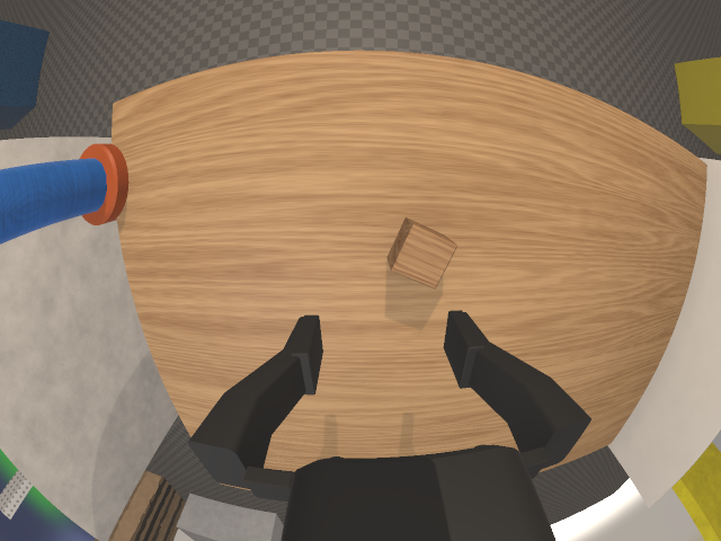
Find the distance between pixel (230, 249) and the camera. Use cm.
24 centimetres
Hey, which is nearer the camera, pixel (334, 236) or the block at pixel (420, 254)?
The block at pixel (420, 254)
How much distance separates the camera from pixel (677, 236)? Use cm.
23 centimetres
